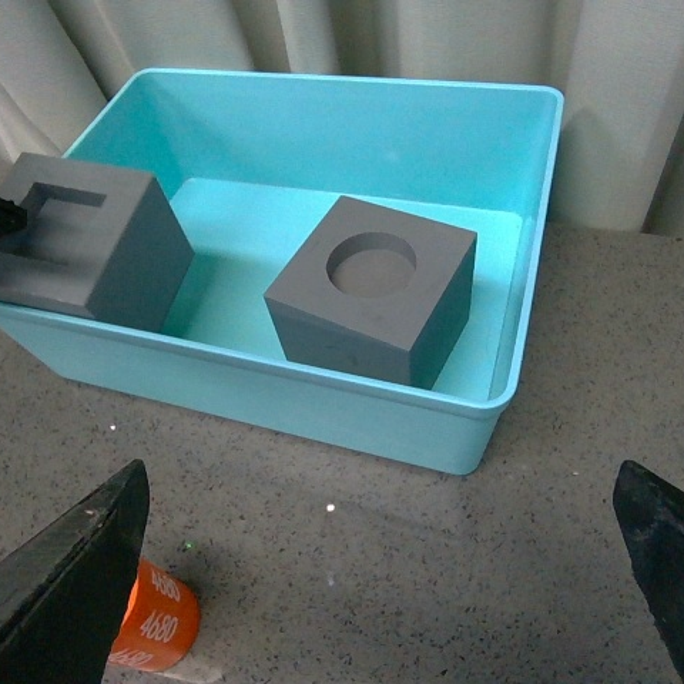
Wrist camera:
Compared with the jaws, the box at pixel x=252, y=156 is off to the left.
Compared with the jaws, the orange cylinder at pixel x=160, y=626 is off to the left.
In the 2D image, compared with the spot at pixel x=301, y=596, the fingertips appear higher.
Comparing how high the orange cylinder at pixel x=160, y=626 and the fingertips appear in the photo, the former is lower.
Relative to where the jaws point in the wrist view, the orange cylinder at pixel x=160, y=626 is 16.9 cm down.
